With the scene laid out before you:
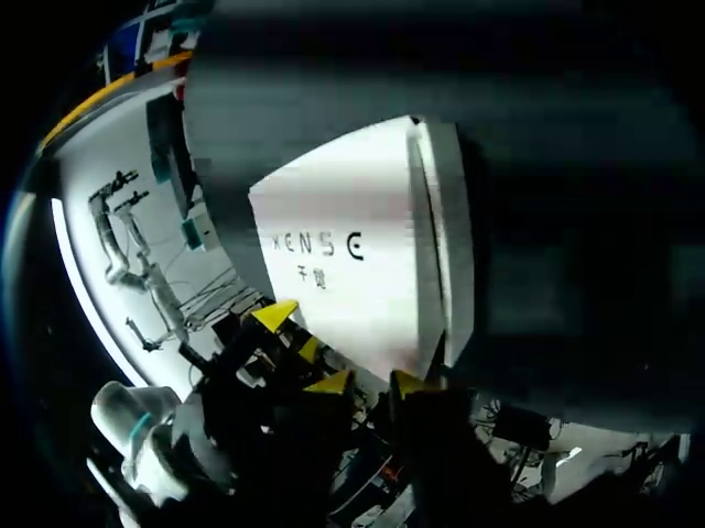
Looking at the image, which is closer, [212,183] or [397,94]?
[397,94]

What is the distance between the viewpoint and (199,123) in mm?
320

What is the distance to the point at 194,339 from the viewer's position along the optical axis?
7.729ft

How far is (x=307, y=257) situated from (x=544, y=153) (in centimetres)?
16.1

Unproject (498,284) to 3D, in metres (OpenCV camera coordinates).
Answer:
(0.082, 0.001, 0.129)

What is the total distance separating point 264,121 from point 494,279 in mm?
266

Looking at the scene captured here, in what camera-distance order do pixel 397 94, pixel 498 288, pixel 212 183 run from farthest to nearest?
pixel 212 183, pixel 498 288, pixel 397 94

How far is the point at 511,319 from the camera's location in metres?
0.13

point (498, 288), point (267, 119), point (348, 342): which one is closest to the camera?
point (498, 288)

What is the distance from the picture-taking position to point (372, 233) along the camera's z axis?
110 millimetres

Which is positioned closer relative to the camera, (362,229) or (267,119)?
(362,229)

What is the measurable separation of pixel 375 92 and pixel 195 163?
66.5 cm

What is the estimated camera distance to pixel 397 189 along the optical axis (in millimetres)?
91

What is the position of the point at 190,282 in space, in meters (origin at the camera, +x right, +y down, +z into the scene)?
(-2.265, -0.002, 2.293)

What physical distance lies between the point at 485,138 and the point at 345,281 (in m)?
0.11

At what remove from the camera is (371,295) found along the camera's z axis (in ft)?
0.41

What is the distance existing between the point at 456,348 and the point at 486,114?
5.43 inches

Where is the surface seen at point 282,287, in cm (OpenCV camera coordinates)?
(-8.3, 0.5, 21.4)

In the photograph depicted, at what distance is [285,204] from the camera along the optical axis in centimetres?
15.8

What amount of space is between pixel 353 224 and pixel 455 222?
0.05m

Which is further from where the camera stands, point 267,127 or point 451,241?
point 267,127

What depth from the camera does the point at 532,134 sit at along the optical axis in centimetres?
7.1

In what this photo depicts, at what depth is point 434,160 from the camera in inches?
3.23
